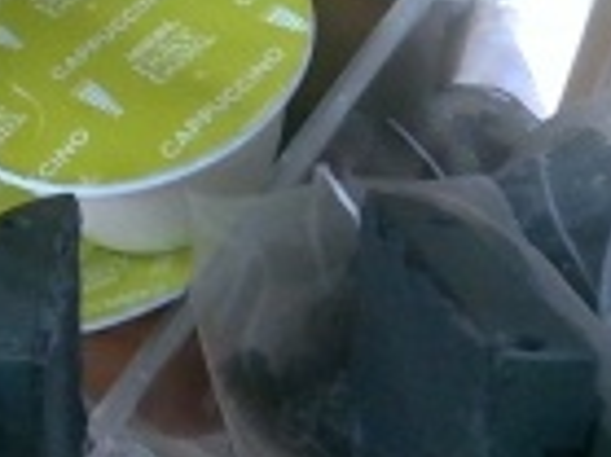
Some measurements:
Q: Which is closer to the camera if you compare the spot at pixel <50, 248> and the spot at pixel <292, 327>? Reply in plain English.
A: The spot at pixel <50, 248> is nearer the lens.
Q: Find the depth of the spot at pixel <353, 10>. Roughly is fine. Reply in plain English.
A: Around 13 cm.
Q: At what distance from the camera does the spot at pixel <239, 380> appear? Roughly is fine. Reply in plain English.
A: Depth: 12 cm.
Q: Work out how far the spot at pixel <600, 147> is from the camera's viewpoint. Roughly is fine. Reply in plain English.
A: Looks like 13 cm.
